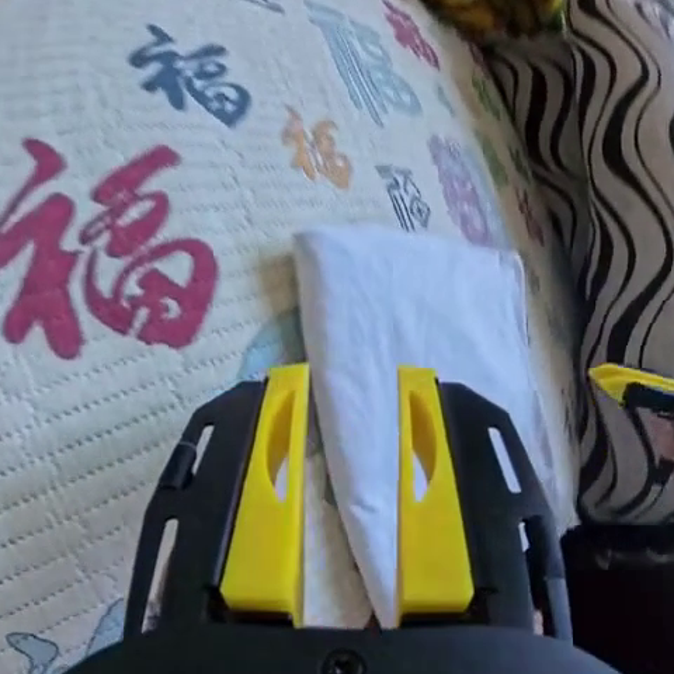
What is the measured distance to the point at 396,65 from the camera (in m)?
0.483

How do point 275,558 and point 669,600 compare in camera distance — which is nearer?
point 275,558

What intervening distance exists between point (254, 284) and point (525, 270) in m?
0.534

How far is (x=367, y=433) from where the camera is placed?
11.45 inches

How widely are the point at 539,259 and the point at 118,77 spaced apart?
0.741 metres

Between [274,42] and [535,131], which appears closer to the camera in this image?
[274,42]

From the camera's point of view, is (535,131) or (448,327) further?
(535,131)

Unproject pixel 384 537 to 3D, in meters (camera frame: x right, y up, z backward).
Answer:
(0.035, -0.153, -0.277)

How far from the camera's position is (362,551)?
0.264 meters

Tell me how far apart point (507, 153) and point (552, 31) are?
0.491m

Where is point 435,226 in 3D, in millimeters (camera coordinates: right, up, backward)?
(110, 125, -427)

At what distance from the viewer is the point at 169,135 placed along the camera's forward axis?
9.10 inches

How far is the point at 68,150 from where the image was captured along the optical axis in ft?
0.611

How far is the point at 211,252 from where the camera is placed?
0.773 feet

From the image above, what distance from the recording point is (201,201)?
0.238m

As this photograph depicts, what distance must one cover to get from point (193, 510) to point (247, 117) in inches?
11.60

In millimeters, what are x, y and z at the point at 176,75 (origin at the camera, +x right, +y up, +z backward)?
(-119, 193, -242)

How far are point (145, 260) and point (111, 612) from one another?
0.624 ft

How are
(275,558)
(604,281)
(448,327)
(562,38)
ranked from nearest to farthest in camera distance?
(275,558) → (448,327) → (604,281) → (562,38)

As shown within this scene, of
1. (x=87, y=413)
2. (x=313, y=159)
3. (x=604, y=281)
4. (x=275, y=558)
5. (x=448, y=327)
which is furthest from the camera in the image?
(x=604, y=281)

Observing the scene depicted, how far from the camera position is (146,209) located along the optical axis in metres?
0.213

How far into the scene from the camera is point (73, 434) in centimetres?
16.5

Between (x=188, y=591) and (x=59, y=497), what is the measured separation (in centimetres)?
14.6
